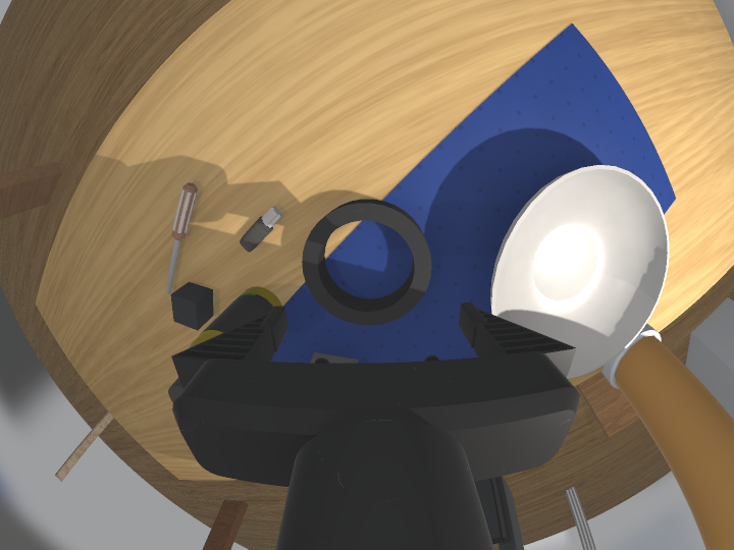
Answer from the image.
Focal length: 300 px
**Question:** How far into the scene is the screwdriver at (180, 225), counting from the camera?
[A] 37 centimetres
[B] 24 centimetres
**Answer:** [B] 24 centimetres

**Question:** i need the depth for the plug at (260, 229)
[A] 24 centimetres
[B] 11 centimetres
[C] 7 centimetres
[D] 16 centimetres
**Answer:** [A] 24 centimetres

**Question:** which one closer to camera, the block at (193, 306) or the surface at (558, 130)?
[A] the block at (193, 306)
[B] the surface at (558, 130)
**Answer:** [B] the surface at (558, 130)

**Question:** Is the bowl at (584, 263) or is the surface at (193, 274) the farther one from the camera?
[A] the bowl at (584, 263)
[B] the surface at (193, 274)
**Answer:** [B] the surface at (193, 274)

**Question:** Which one is farther, camera-wise: the surface at (276, 494) or the surface at (495, 205)?
[A] the surface at (276, 494)
[B] the surface at (495, 205)
**Answer:** [A] the surface at (276, 494)

**Question:** In terms of distance to the camera, which is greater: the surface at (493, 520) or the surface at (365, 223)?
[A] the surface at (365, 223)
[B] the surface at (493, 520)
**Answer:** [B] the surface at (493, 520)

